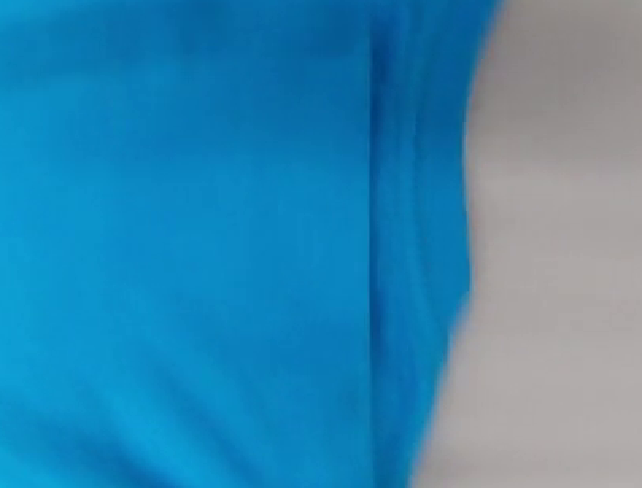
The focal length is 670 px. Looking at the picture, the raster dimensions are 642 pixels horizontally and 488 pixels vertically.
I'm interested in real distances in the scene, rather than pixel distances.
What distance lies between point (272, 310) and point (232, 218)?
0.102 ft

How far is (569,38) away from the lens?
0.667 ft

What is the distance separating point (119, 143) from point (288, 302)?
2.80 inches

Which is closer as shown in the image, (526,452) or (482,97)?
(482,97)

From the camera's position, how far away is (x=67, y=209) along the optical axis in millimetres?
196

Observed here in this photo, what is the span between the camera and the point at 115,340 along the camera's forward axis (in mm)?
204

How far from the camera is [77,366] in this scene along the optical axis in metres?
0.20

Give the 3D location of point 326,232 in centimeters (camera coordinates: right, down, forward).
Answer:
(0.2, -0.3, 20.5)

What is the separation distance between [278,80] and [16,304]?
0.358 feet

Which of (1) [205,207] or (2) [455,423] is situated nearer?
(1) [205,207]

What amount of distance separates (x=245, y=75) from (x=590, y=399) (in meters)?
0.17

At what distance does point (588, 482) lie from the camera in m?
0.23

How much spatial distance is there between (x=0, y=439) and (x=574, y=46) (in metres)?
0.24

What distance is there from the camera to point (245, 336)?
0.21 m

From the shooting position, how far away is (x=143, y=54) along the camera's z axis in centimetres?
19.0

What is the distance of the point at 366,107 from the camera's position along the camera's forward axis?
20.0 cm

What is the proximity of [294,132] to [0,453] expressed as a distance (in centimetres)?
15.0

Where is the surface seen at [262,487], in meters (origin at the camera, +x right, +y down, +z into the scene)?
(-0.020, 0.081, 0.215)

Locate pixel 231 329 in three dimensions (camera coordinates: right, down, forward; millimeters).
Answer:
(-28, 26, 207)

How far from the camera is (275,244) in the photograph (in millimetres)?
203
